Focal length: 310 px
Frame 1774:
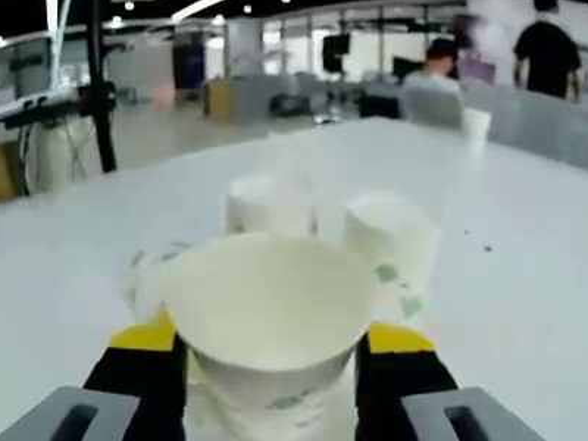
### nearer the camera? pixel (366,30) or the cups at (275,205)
Between pixel (366,30) and the cups at (275,205), the one more in the foreground is the cups at (275,205).

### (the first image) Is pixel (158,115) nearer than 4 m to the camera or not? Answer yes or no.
No

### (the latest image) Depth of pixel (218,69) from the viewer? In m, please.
The distance from the camera to pixel (218,69) is 5.16 m.

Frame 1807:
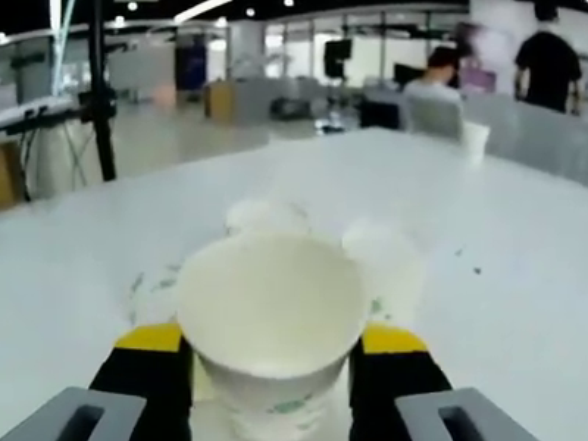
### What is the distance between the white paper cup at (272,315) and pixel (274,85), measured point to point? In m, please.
The direct distance between the white paper cup at (272,315) and pixel (274,85) works out to 5.61 m.

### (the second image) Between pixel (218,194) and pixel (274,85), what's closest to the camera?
Between pixel (218,194) and pixel (274,85), the one more in the foreground is pixel (218,194).

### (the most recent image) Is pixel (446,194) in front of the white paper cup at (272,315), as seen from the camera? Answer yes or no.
No

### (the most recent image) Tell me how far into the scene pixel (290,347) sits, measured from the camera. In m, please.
From the lens, pixel (290,347) is about 0.09 m away.

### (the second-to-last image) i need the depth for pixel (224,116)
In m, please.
Pixel (224,116) is at a depth of 5.03 m.

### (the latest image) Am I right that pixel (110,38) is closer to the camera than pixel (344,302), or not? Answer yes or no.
No

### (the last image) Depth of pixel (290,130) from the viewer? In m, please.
Pixel (290,130) sits 4.74 m from the camera.

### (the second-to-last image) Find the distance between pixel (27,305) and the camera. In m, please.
The distance between the camera and pixel (27,305) comes out to 0.18 m.

